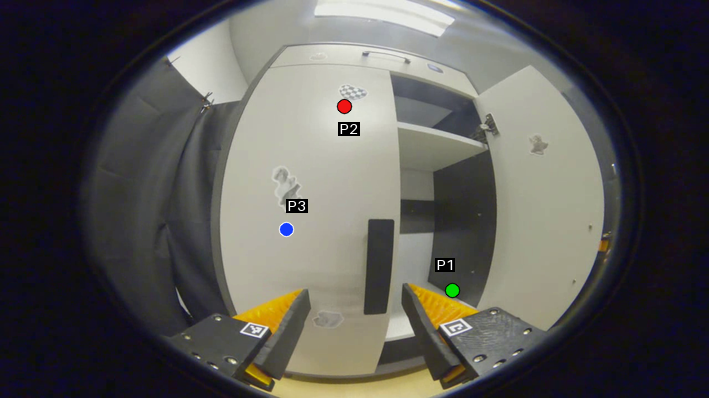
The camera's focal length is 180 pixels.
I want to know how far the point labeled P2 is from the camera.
25.2 cm or so.
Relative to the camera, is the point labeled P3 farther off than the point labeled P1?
nope
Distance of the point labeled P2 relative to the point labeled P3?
Looks like 23.3 cm.
